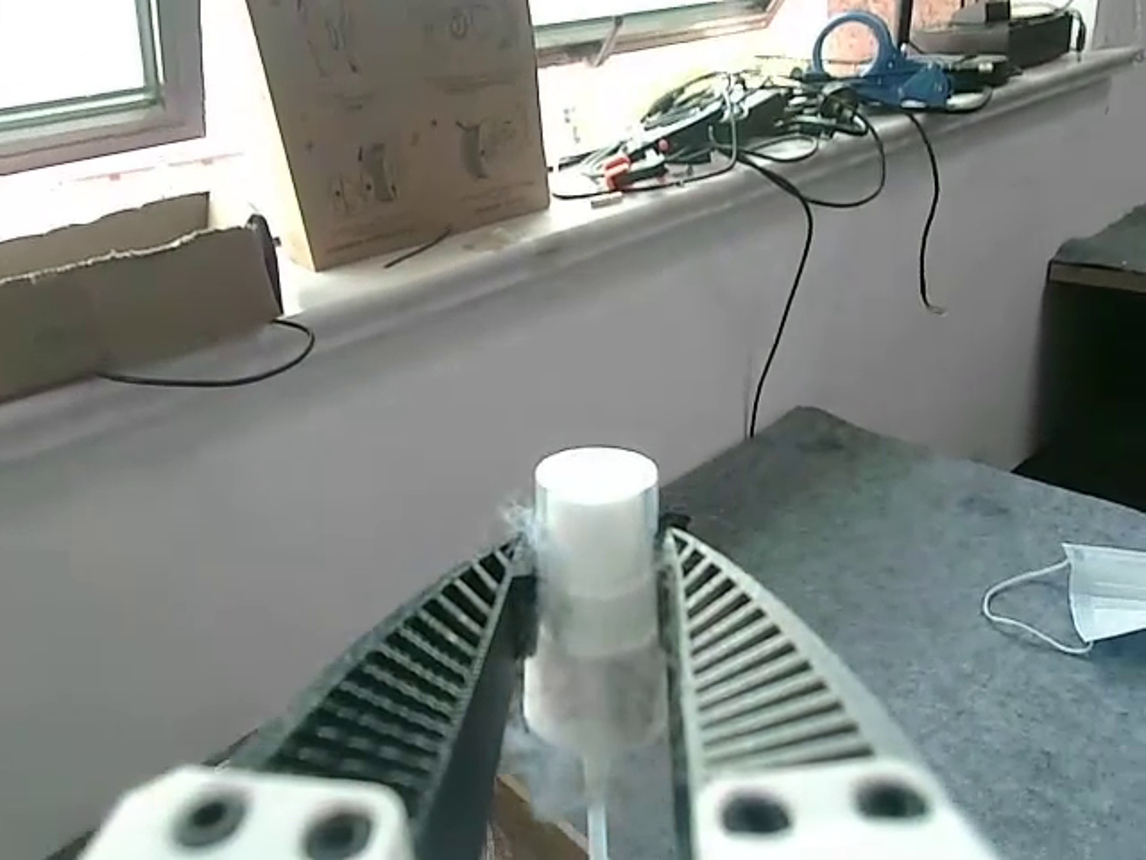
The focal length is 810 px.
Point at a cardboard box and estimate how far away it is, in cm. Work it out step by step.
Pixel: (403, 99)
Edges: (264, 136), (539, 120)
Size in pixels = √((539 - 264)² + (136 - 120)²) = 275 px
Physical size ≈ 19.1 cm
Depth = focal length · physical size / size in pixels = 810 · 19.1 / 275 = 56.3 cm
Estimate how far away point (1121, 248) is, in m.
1.125
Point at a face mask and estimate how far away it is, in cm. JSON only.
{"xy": [1107, 577], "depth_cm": 53.8}
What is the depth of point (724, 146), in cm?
68.2
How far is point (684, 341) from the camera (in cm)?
69.9
